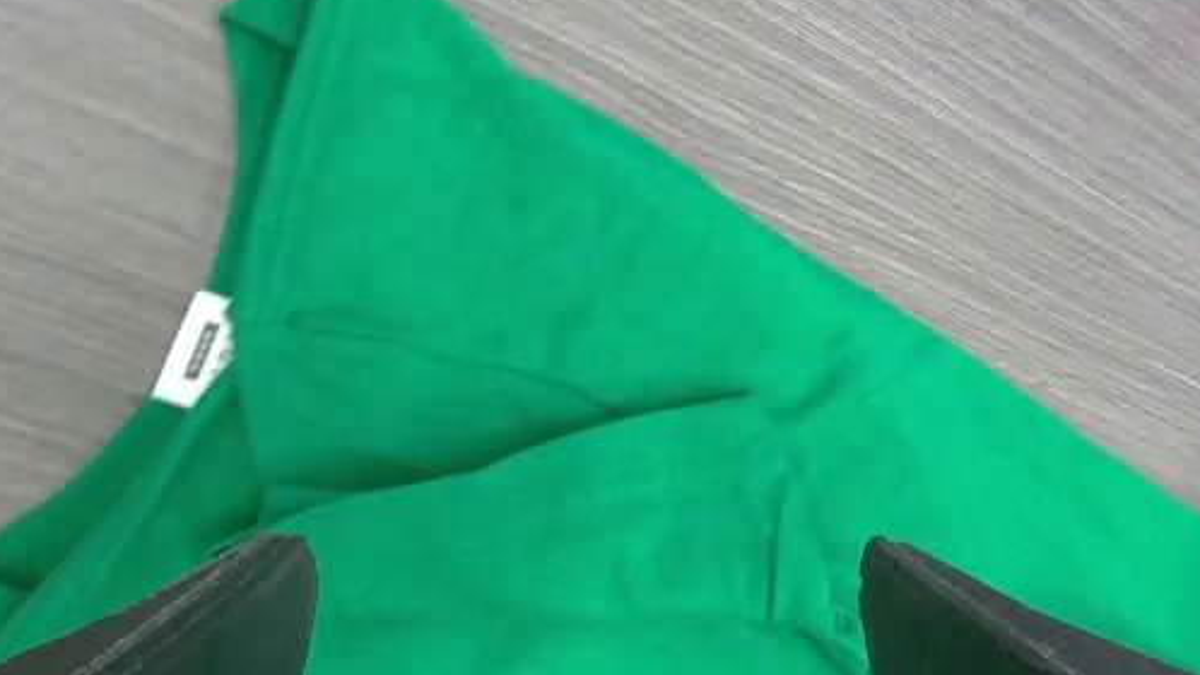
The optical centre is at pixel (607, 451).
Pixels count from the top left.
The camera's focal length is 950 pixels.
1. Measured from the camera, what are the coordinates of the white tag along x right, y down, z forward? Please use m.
[-0.107, -0.025, 0.248]
